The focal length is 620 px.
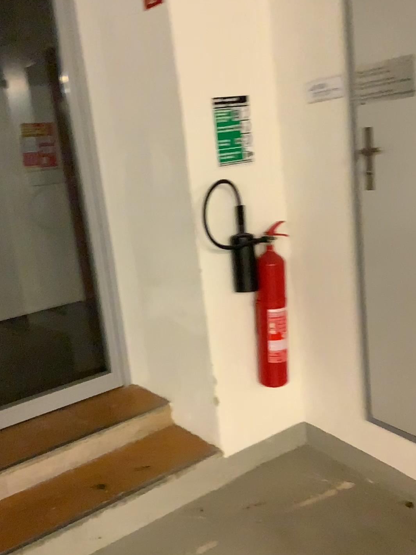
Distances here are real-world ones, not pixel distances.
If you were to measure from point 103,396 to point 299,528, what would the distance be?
1265 mm

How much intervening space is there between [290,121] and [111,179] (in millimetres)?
938

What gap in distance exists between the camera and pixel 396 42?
2.13m

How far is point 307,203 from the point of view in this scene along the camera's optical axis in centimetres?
275

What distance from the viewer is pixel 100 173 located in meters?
3.14

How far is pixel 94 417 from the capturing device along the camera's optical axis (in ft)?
9.95

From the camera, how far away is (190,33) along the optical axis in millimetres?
2519

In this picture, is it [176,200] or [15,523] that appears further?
[176,200]

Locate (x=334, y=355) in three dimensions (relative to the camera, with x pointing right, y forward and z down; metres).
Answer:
(0.57, 2.81, 0.35)

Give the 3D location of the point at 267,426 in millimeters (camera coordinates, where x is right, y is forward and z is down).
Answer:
(284, 2993, 714)

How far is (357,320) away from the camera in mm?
2609

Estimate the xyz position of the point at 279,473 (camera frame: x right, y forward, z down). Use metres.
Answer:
(0.32, 2.85, 0.90)

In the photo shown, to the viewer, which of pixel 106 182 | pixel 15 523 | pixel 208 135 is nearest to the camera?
pixel 15 523

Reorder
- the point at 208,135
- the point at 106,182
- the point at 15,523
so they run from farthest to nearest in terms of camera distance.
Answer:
the point at 106,182 → the point at 208,135 → the point at 15,523

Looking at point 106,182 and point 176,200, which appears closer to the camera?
point 176,200

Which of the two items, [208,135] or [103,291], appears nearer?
[208,135]

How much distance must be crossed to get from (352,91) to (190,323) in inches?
46.2

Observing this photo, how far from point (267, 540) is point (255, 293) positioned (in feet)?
3.28

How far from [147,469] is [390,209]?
1.49 metres

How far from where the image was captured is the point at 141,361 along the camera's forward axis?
10.7ft

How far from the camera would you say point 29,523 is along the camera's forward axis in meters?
2.38

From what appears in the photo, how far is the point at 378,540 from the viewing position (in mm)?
2329

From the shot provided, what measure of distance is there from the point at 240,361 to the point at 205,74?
1261 mm
